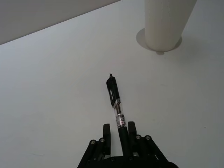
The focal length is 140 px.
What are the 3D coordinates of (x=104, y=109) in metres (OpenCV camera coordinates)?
(-0.011, 0.040, 0.200)

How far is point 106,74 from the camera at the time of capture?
9.33 inches

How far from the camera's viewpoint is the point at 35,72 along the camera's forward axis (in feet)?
0.787

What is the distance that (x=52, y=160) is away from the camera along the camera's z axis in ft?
0.535

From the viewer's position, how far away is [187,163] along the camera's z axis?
155mm

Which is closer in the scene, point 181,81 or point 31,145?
point 31,145

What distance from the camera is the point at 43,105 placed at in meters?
0.207

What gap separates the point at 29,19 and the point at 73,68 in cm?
21.3

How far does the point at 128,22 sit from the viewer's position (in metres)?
0.322

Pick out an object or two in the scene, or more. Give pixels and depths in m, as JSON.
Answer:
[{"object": "pen holder", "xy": [168, 24], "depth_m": 0.213}]

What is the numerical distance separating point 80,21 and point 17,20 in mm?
153

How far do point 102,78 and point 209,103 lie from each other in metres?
0.166

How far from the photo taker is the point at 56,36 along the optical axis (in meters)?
0.297

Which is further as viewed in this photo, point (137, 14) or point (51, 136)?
point (137, 14)

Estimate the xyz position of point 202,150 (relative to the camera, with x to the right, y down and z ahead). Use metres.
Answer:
(0.108, 0.082, 0.163)

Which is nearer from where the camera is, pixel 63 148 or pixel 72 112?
pixel 63 148

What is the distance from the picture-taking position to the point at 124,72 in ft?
0.782

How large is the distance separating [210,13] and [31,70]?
17.00 inches
